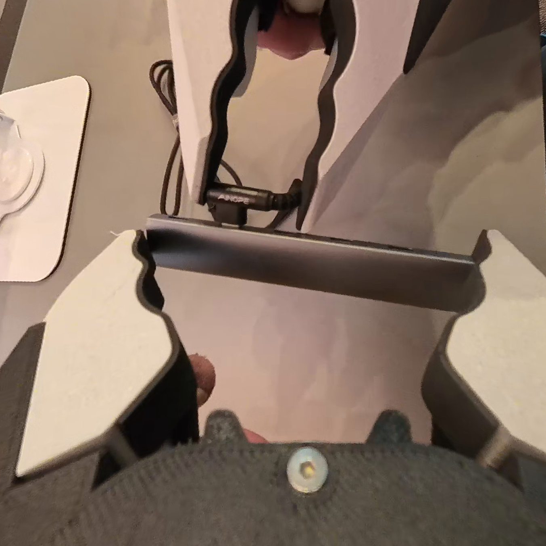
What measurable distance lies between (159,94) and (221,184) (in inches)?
10.11

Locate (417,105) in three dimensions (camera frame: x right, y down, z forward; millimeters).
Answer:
(106, -123, 215)

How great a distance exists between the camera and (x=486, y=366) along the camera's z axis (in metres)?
0.065

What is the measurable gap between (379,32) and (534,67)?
0.176 m

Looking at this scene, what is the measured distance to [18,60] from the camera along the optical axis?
16.67 inches

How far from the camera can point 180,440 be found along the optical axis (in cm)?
11.8

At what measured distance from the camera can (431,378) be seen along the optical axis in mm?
71

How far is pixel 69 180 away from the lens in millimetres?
352

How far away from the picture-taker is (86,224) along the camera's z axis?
33.8 cm

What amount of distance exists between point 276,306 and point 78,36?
402mm

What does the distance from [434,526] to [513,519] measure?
11mm

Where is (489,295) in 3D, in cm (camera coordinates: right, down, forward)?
(5.7, 0.6, 8.0)

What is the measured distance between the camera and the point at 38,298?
1.154ft

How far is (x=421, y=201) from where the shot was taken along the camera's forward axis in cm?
20.9

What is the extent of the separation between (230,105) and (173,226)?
0.206m

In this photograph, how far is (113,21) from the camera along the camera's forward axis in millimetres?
362

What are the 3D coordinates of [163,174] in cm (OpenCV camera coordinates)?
(-9.8, -9.3, 30.6)
